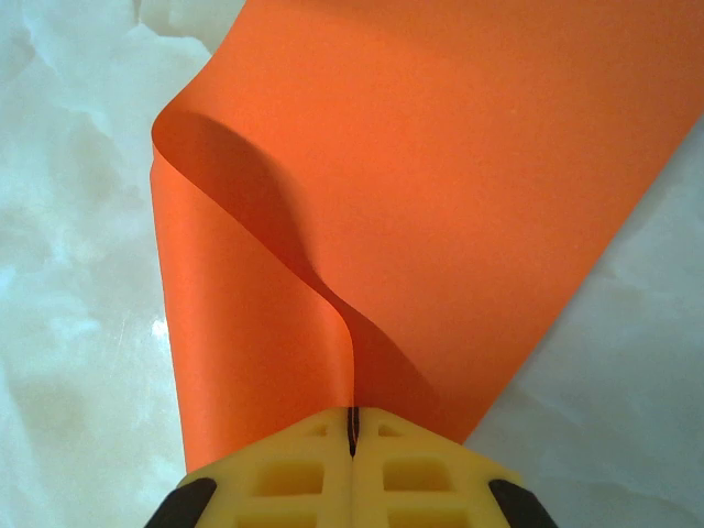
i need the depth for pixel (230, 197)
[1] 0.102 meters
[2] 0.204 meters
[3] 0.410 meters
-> 1
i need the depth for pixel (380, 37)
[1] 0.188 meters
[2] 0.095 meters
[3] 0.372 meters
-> 2
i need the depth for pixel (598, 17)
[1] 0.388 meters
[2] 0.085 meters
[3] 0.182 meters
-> 2
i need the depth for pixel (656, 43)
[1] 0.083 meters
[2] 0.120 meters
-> 1
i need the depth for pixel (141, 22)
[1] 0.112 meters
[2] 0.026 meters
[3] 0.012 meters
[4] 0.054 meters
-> 1
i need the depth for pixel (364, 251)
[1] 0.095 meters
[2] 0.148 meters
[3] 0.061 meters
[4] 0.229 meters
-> 1
